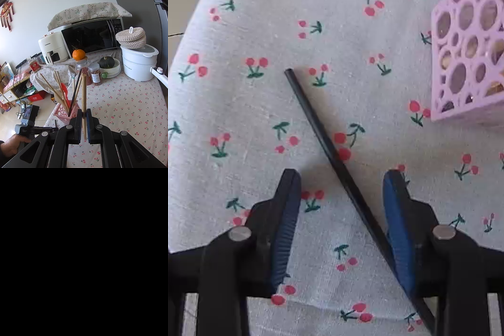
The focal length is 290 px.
Prompt: Give an estimate of the distance between the surface at <353, 98> and the black chopstick at <326, 139>.
Response: 24 mm

Prompt: Not the pixel distance, the real one: how far is the surface at <278, 0> from the surface at <282, 38>?
Response: 22 mm

Prompt: Are the camera and the surface at <278, 0> separated by more than 57 mm? Yes or no?
Response: Yes

Prompt: Can you tell me which is farther away, the surface at <503, 47> or the black chopstick at <326, 139>?
Response: The black chopstick at <326, 139>

Prompt: How far back from the lens is the surface at <281, 217>?
Response: 94 mm

Prompt: How far apart are the surface at <306, 289> and the surface at <503, 47> in real space, point to point?
Response: 134 mm

Prompt: Can you tell how far the surface at <306, 289> is from the camera?
Response: 132 mm

Prompt: Tell me the distance from the camera to the surface at <353, 98>.
Response: 135 mm

